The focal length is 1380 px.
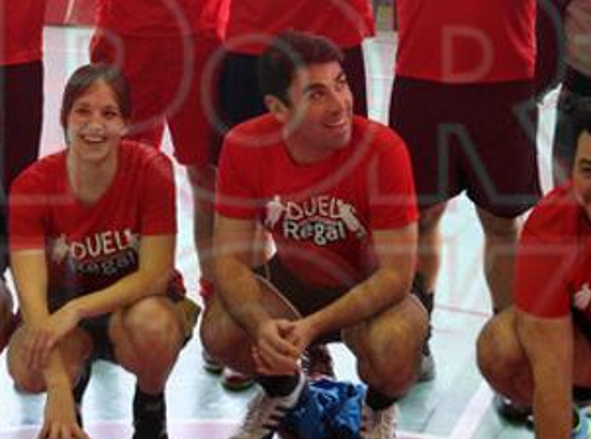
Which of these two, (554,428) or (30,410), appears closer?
(554,428)

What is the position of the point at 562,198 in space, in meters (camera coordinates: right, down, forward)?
(0.72, -0.06, 3.75)

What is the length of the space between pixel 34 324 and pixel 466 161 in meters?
1.53

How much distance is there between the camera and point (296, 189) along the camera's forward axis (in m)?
4.15

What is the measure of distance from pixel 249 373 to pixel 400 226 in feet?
2.34

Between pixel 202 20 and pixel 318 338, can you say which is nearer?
pixel 318 338

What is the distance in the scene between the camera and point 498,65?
4465mm

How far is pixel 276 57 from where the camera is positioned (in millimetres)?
3994

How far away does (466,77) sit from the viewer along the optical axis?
4496 mm

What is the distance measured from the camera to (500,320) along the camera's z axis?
3908 mm

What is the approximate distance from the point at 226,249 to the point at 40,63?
1.25 meters

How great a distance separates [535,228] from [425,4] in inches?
42.7

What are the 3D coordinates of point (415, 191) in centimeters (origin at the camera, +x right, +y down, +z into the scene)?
(40, -9, 456)

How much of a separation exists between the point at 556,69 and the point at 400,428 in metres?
1.28

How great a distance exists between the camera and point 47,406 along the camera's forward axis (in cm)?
387

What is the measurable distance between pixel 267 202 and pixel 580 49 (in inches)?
44.0

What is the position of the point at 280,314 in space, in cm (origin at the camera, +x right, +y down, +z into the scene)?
(-4, 29, 420)

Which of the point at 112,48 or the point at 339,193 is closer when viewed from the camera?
the point at 339,193

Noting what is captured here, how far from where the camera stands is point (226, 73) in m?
4.79

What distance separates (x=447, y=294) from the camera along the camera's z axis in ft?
19.4

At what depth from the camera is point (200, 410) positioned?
461 centimetres
